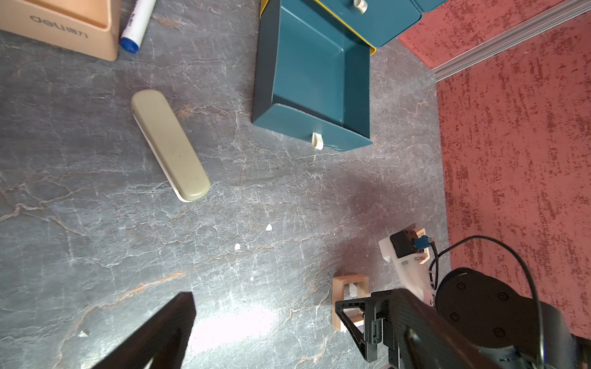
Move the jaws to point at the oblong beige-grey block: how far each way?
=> Left 5 inches; up 1 inch
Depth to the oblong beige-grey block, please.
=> 8 inches
